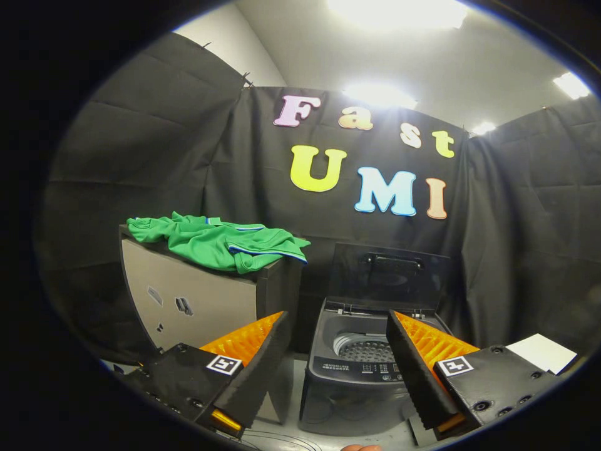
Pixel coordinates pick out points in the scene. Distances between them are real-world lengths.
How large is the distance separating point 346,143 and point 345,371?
122.0 centimetres

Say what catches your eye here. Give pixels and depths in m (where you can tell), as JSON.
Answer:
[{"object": "small dark top-loading washing machine", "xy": [355, 376], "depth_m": 0.274}, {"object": "white sheet", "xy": [543, 352]}, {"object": "grey cabinet", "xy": [201, 300], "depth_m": 0.272}, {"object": "perforated drum", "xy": [368, 347], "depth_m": 0.443}]

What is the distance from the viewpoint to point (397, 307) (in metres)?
0.496

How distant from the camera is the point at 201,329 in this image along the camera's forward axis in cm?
27.9

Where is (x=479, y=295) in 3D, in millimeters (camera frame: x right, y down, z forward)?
(891, 430, 659)

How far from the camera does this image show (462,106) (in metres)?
1.481

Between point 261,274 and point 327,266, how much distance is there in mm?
821

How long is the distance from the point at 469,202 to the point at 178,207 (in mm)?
1627

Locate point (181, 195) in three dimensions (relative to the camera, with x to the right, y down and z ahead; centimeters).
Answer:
(-62.1, -17.3, 88.1)

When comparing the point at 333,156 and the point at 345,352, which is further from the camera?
the point at 333,156

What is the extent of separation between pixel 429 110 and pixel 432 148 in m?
1.721

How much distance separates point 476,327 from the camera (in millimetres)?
581

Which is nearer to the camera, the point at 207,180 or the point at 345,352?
the point at 345,352

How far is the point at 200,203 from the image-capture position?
1003 millimetres

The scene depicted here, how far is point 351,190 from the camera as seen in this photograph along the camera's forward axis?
3.531 feet

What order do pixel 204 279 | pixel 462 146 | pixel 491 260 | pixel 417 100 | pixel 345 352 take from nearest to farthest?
pixel 204 279 < pixel 345 352 < pixel 491 260 < pixel 462 146 < pixel 417 100

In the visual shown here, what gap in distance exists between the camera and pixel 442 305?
3.148 feet

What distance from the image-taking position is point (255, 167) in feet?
3.479
